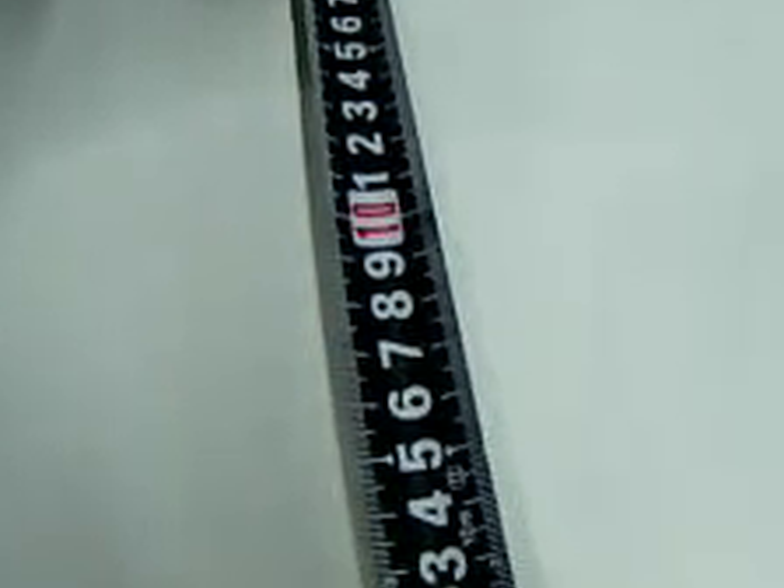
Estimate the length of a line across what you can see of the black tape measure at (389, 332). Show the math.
Actual span ≈ 2.3 cm
Endpoints: (334, 345), (454, 319)
Apparent span = √((454 - 334)² + (345 - 319)²) = 123 px
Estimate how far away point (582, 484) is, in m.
0.142
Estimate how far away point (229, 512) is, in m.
0.140
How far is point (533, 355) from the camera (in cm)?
15.2
